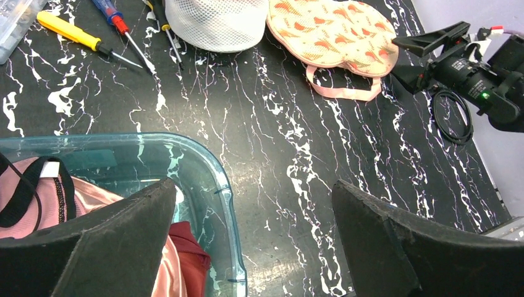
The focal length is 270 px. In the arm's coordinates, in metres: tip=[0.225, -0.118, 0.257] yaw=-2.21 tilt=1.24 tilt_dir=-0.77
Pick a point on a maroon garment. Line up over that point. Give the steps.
Maroon garment: at (195, 259)
Where the gripper would land: (188, 219)
Offset right in the image ~ 0.008 m
Offset up in the image ~ -0.049 m
Image right, in the arm's axes = (cos(yaw), sin(yaw)) = (cos(-2.21), sin(-2.21)) = (-0.597, -0.803)
Image up, in the arm's axes = (-sin(yaw), cos(yaw)) = (0.803, -0.597)
Move = offset right * image right + offset up * image up = 0.008 * (-0.597, -0.803) + (-0.049) * (0.803, -0.597) = (-0.044, 0.023) m
New position = tip + move = (0.225, -0.118) + (-0.044, 0.023) = (0.181, -0.095) m
Distance to move = sqrt((-0.044)**2 + 0.023**2) = 0.050 m
Already lined up (within 0.02 m)? 0.050 >= 0.02, so no
